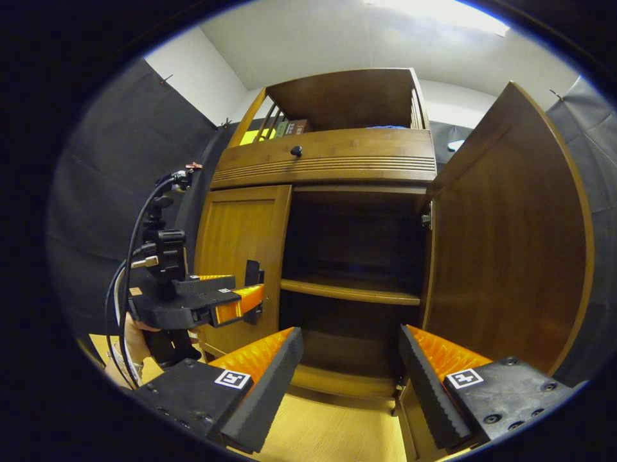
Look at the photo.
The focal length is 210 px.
Report the point-to-point distance between point 449,249 and point 343,222. Use cm.
47.5 cm

What's the camera's distance to point 346,335 in cm?
62.8 cm

Compute the depth of point 413,233 in camera coordinates. Use cm.
60.0 cm

What distance is point 343,222 from the camera at in cm?
68.2 cm

What's the z-distance of point 449,249 from the camera in cm?
21.5 cm

Between point 327,375 and point 389,158, which is at greater depth?
Point 327,375

